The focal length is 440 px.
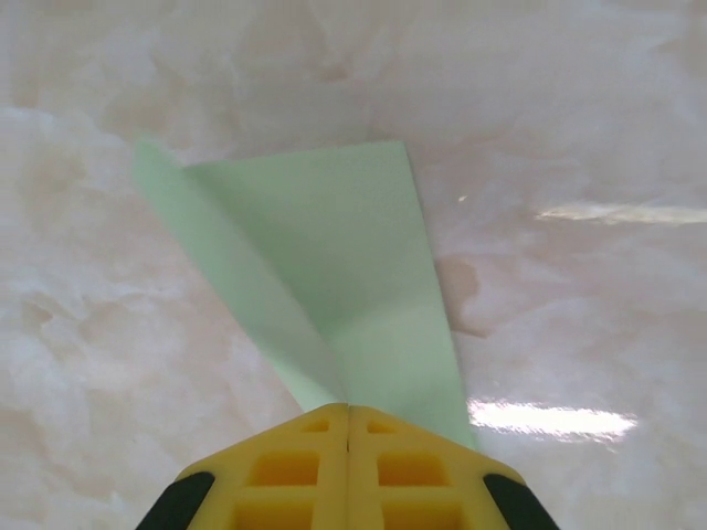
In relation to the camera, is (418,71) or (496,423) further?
(496,423)

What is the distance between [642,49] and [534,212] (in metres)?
0.052

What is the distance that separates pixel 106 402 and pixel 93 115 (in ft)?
0.365

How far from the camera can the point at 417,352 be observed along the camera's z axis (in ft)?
0.491

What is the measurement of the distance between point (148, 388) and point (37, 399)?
5.3 cm

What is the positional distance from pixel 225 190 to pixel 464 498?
12.0 centimetres

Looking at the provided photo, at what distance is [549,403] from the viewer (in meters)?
0.147

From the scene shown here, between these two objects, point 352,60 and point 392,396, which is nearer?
point 352,60

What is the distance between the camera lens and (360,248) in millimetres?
145

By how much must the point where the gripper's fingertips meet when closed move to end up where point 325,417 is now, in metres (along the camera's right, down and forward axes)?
(-0.005, -0.005, -0.010)

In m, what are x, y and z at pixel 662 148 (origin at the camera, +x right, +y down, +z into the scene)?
(0.092, -0.035, 0.125)

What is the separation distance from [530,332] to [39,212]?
7.13 inches

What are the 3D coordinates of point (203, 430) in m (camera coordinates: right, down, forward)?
(-0.056, 0.064, 0.171)

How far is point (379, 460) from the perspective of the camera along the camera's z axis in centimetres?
7.0

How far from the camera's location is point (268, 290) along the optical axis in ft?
0.504

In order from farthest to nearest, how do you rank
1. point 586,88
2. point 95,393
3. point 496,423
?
point 95,393
point 496,423
point 586,88

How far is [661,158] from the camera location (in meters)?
0.126

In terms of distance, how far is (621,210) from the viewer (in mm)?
130

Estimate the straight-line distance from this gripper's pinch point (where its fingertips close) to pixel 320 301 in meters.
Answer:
0.063

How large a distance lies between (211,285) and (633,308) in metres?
0.141

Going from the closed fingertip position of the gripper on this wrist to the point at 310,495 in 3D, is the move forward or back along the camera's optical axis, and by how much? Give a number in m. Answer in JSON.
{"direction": "back", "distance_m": 0.035}

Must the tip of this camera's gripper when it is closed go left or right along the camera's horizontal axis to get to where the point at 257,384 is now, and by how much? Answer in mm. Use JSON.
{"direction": "left", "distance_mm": 34}

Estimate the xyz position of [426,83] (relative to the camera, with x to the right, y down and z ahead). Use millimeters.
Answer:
(24, -56, 130)

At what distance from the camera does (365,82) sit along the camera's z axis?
0.437ft

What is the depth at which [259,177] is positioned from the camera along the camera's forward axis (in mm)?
145

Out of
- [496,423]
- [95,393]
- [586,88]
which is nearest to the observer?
[586,88]

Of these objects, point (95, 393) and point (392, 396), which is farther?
point (95, 393)
